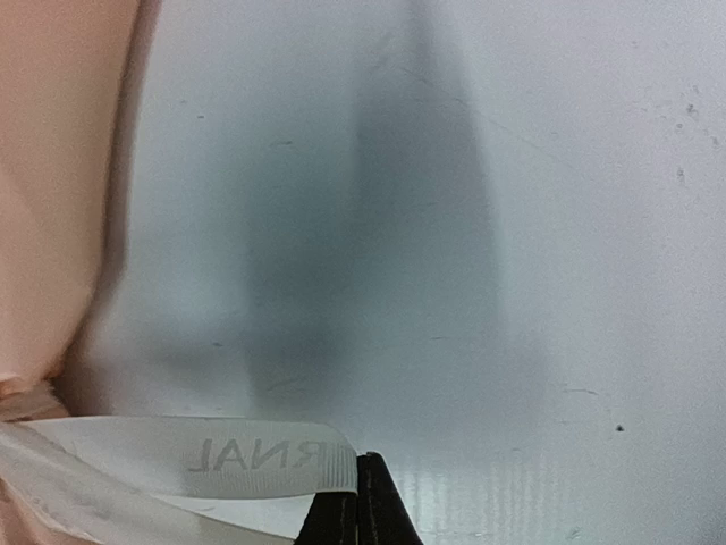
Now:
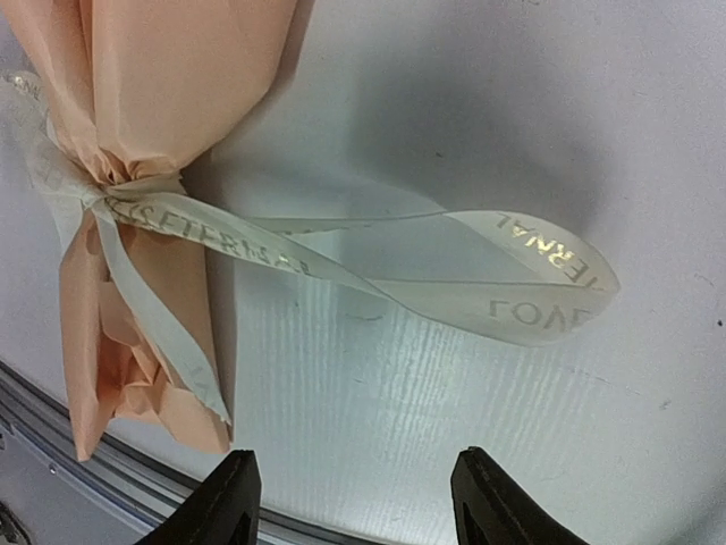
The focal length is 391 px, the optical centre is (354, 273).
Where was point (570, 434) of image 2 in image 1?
out of view
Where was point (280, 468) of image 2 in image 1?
out of view
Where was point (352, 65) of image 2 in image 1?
[131, 264]
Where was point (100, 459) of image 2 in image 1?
out of view
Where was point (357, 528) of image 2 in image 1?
out of view
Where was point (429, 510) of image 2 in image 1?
out of view
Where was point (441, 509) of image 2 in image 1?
out of view
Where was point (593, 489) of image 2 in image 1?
out of view
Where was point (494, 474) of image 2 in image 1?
on the gripper
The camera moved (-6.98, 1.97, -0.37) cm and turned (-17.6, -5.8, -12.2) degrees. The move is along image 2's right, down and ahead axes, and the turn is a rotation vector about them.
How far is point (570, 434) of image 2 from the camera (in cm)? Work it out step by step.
In image 1: out of view, so can't triangulate
Depth by eye ≈ 15.6 cm
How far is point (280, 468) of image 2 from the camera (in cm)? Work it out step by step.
In image 1: out of view, so can't triangulate
Depth by eye ≈ 20.6 cm
